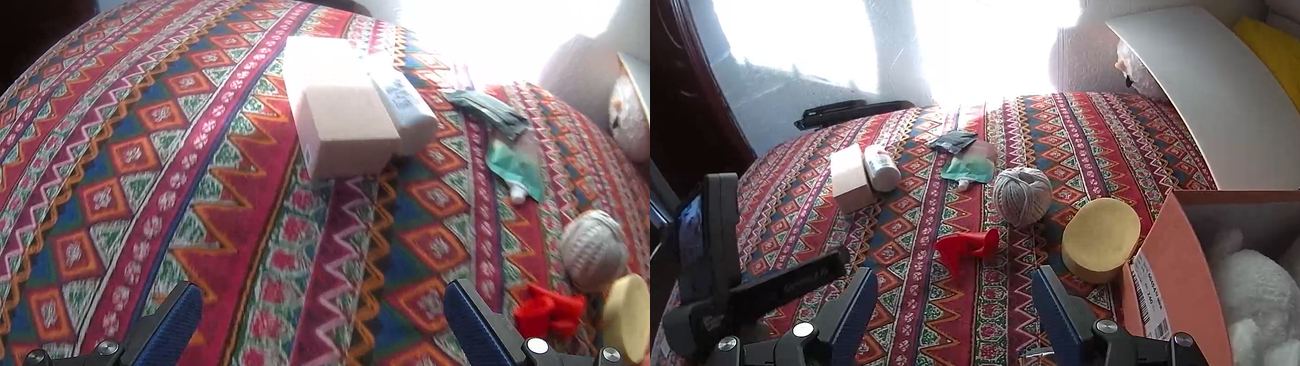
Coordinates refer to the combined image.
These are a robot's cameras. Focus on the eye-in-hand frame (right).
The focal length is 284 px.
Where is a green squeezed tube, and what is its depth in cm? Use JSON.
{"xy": [968, 171], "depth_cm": 40.8}
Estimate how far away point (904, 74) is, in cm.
65.0
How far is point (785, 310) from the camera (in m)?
0.29
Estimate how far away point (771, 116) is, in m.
0.74
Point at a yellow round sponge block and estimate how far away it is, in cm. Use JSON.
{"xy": [1099, 240], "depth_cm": 26.8}
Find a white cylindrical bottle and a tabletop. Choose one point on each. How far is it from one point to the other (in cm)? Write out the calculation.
White cylindrical bottle: pixel (881, 168), depth ≈ 40.2 cm
Tabletop: pixel (915, 348), depth ≈ 24.6 cm
Difference in the image plane ≈ 20.1 cm
Depth difference = 40.2 - 24.6 = 15.6 cm
Total distance = sqrt(difference in the image plane^2 + depth difference^2) = sqrt(20.1^2 + 15.6^2) = 25.4 cm
